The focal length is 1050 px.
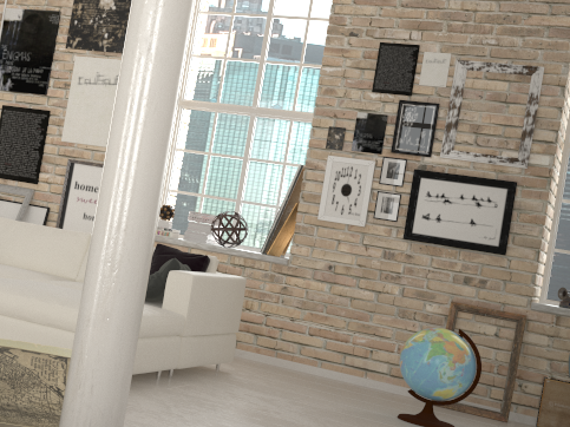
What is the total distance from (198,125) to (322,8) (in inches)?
58.4

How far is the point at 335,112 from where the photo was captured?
28.3 ft

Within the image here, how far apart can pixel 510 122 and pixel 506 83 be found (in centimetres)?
29

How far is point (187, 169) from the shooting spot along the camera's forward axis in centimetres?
967

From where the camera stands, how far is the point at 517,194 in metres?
8.22

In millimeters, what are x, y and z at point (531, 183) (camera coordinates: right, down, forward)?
(1709, -226, 8204)

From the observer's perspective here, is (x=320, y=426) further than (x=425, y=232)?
No

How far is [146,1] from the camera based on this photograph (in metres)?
3.90

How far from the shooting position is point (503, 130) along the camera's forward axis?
8.29m

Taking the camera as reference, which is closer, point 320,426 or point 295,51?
point 320,426

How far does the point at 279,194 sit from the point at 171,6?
18.3 feet

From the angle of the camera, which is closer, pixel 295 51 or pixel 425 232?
pixel 425 232

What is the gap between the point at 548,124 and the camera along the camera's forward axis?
8.20m

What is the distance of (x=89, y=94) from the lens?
9192 millimetres

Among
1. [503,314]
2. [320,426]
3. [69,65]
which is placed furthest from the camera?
[69,65]

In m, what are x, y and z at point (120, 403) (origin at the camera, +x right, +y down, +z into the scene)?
(-0.60, 0.71, 3.90)

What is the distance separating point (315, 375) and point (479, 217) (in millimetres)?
1690

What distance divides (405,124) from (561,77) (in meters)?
1.10

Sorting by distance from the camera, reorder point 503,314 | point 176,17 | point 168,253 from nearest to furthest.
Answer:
point 176,17 → point 168,253 → point 503,314

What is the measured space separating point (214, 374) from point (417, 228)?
2057mm

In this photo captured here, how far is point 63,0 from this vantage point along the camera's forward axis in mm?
9373

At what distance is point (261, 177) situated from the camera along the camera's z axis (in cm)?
948

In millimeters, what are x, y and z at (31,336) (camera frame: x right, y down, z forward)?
(-1369, 687, 5684)
